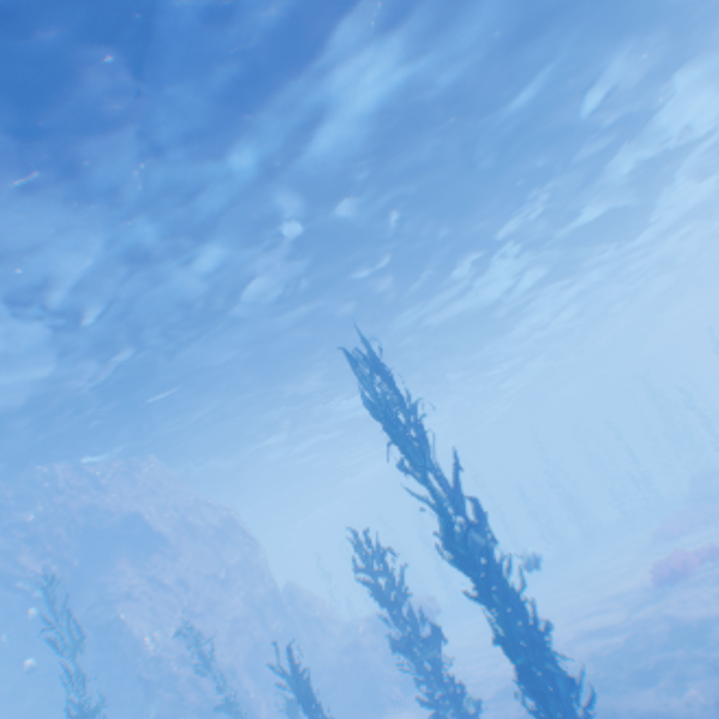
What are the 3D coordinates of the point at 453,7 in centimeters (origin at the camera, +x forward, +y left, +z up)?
(1380, -178, 662)

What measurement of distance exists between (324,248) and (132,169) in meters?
7.24

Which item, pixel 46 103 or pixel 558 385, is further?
pixel 558 385

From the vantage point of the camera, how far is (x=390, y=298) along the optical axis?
2568 centimetres

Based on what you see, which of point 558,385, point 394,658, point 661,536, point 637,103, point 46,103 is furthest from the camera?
point 558,385

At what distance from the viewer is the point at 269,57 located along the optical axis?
12.6 metres

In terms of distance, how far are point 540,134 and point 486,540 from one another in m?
13.0

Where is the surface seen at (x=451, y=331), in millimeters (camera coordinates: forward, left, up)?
(33345, -4337, 1251)

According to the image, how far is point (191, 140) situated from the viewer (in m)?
13.5

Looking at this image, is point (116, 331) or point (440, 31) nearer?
point (440, 31)

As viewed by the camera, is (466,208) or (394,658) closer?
(466,208)

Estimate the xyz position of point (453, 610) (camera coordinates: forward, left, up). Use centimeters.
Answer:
(4495, -617, -1663)

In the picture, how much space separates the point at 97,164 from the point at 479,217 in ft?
44.2

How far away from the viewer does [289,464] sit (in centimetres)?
4232

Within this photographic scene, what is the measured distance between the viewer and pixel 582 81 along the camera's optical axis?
18.6m

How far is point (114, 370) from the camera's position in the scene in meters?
20.2

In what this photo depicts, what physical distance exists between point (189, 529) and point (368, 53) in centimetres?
1914

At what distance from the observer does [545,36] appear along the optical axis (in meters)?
16.1

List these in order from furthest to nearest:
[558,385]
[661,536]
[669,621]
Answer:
[558,385], [661,536], [669,621]

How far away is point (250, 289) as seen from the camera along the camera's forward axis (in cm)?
1986

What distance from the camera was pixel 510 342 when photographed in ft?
136

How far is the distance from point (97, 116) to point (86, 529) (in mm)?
16873

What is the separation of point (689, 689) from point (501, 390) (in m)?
42.0
